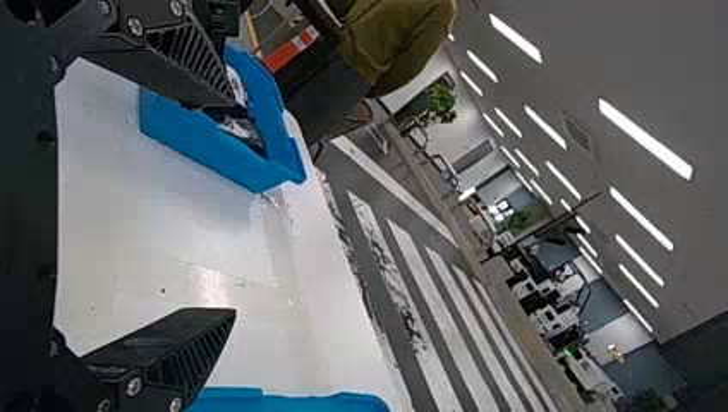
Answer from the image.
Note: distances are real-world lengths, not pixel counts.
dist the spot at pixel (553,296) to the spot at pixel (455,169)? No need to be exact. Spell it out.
Three hundred sixty-nine centimetres
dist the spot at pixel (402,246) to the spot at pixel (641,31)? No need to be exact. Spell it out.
Two hundred seventy-eight centimetres
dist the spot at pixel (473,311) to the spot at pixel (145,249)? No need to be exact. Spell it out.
Four hundred seventy-nine centimetres
